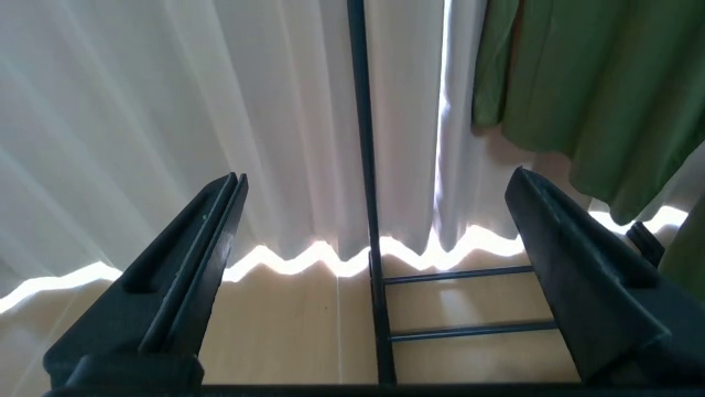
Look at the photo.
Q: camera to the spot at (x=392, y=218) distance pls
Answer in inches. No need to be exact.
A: I'd say 40 in.
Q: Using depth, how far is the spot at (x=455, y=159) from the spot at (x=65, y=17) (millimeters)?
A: It's about 788 mm.
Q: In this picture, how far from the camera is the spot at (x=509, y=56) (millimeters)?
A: Close to 660 mm.
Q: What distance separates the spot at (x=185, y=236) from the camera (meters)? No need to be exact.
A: Around 0.13 m.
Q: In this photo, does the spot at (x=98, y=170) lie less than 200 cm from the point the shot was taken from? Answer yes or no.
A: yes
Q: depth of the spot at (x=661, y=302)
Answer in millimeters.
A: About 97 mm from the camera.
